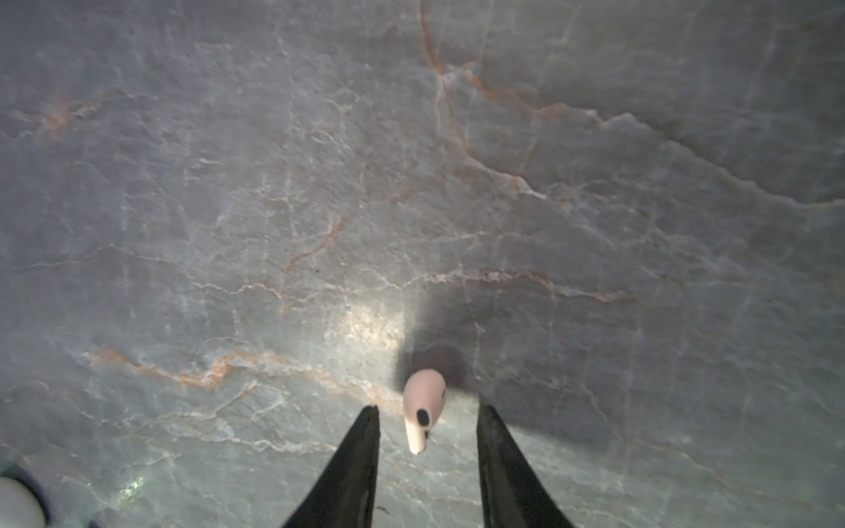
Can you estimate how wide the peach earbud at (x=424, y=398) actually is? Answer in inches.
0.5
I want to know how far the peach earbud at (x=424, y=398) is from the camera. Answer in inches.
3.6
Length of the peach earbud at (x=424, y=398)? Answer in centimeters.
2.8
